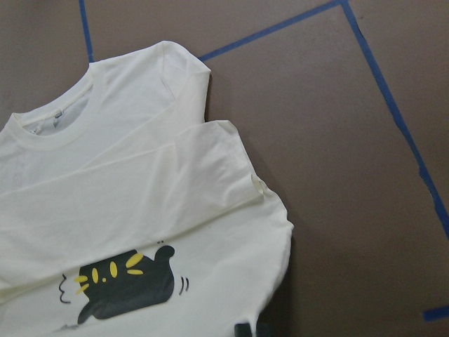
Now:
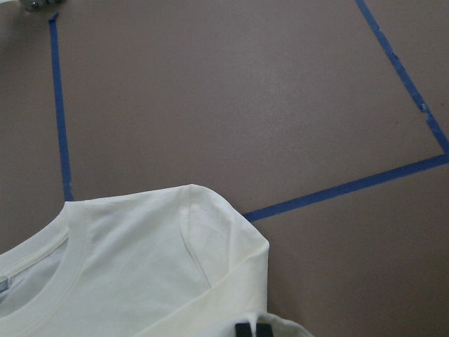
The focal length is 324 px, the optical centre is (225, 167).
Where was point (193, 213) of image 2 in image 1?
[166, 60]
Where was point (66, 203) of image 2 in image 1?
[90, 64]
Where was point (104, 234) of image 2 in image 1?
[113, 79]
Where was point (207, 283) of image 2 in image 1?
[173, 98]
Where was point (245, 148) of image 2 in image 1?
[200, 14]
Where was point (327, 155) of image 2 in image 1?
[255, 11]
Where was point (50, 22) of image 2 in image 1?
out of view
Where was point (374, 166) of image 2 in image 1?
[287, 13]
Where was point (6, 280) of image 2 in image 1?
[60, 111]
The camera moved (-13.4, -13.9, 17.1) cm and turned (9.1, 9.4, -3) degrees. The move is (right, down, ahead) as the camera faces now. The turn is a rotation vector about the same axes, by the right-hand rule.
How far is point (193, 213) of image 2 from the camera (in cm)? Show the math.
In image 1: (166, 60)
Lens distortion: small
With the camera's turn undone = (166, 60) rotated by (-9.1, -9.4, 3) degrees = (117, 107)
Shift in y = 107 − 213 = -106 px
Pixels from centre = 107 − 167 = -60 px
Depth = (focal length × move down − pixels from centre × move ahead) / shift = (324 × (-13.9) − (-60) × 17.1) / (-106) = (-4503.6 − (-1026)) / (-106) = -3477.6 / (-106) = 32.8 cm
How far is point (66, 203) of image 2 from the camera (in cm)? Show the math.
In image 1: (90, 64)
Lens distortion: small
With the camera's turn undone = (90, 64) rotated by (-9.1, -9.4, 3) degrees = (34, 104)
Shift in y = 104 − 203 = -99 px
Pixels from centre = 104 − 167 = -63 px
Depth = (focal length × move down − pixels from centre × move ahead) / shift = (324 × (-13.9) − (-63) × 17.1) / (-99) = (-4503.6 − (-1077.3)) / (-99) = -3426.3 / (-99) = 34.6 cm
